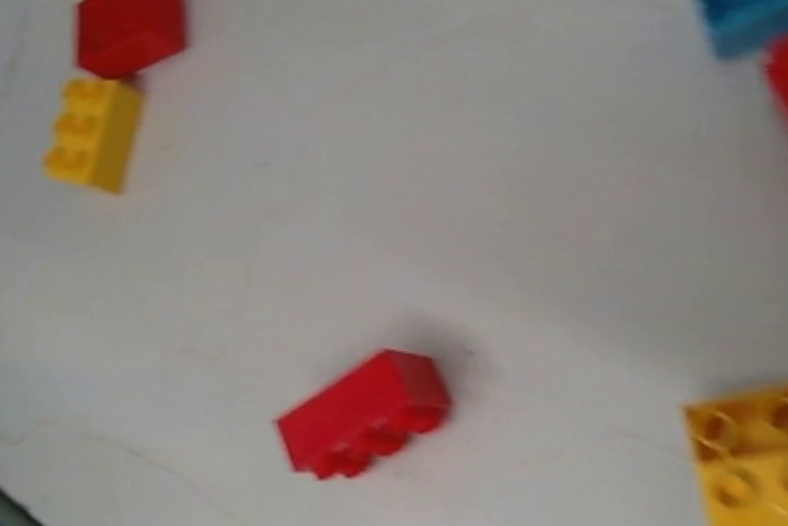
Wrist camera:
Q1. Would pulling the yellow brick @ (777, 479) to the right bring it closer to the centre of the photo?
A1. no

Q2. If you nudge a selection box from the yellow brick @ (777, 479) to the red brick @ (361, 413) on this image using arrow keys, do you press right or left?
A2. left

